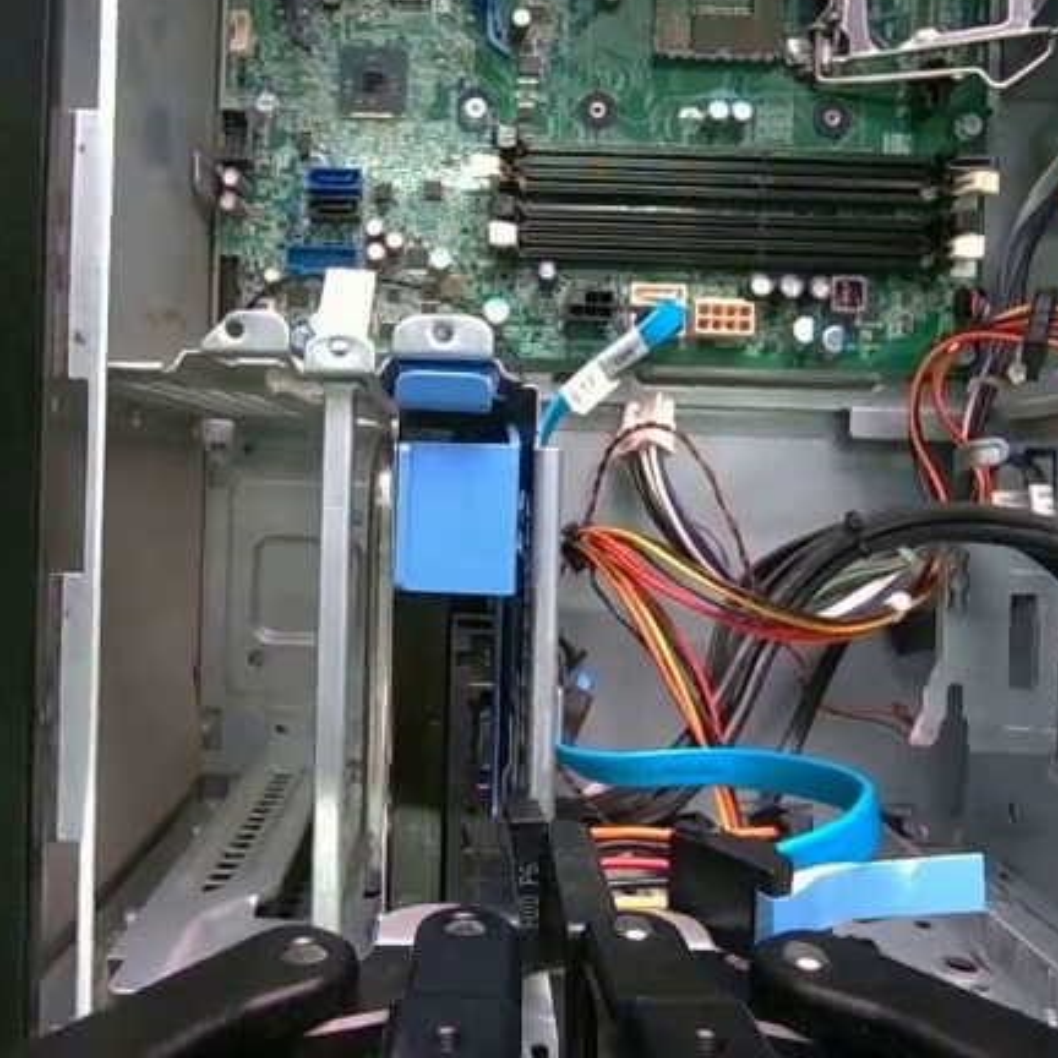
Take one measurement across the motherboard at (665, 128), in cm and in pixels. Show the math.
True span ≈ 24.0 cm
Endpoints: (221, 128), (988, 128)
Apparent span = 988 − 221 = 767 px
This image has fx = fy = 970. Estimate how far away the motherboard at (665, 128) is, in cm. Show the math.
Depth = focal length × true span / apparent span = 970 × 24.0 / 767 = 30.4 cm
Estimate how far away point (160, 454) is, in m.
0.269
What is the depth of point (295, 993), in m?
0.096
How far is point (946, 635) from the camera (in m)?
0.263
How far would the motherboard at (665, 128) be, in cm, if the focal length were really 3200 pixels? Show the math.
Depth = focal length × true span / apparent span = 3200 × 24.0 / 767 = 100.1 cm
